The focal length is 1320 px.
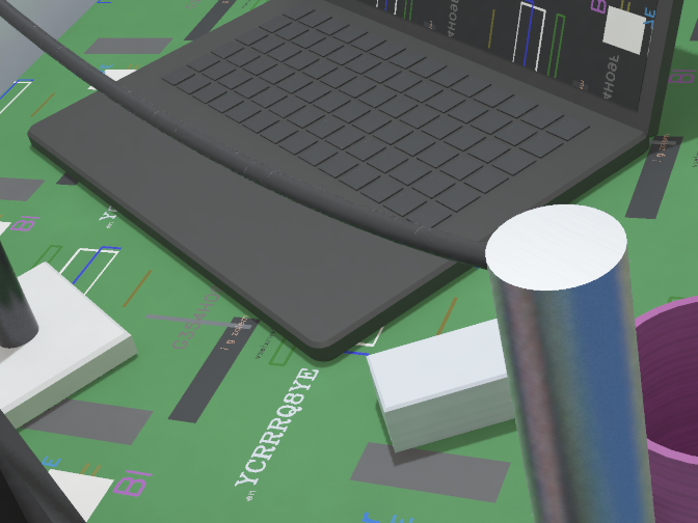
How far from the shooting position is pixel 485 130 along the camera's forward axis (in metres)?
0.702

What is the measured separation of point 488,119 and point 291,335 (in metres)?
0.181

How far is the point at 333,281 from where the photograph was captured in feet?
2.053

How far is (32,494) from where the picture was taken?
45.9 cm

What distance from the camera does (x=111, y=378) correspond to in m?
0.622

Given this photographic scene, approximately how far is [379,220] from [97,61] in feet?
2.227

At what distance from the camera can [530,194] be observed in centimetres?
64.9

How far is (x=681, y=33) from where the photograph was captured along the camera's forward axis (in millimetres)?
764

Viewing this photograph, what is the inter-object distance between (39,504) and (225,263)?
0.731 feet

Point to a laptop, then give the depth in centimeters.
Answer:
[372, 136], 72.2 centimeters

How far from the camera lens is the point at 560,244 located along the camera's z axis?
0.210 metres

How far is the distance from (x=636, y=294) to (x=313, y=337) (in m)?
0.146

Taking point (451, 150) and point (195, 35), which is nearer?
point (451, 150)

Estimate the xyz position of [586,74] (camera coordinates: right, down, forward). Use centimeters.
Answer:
(12.4, -9.8, 69.5)

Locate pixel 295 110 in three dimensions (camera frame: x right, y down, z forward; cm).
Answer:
(-3.1, -8.7, 76.0)

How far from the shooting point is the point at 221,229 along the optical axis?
68.0 cm
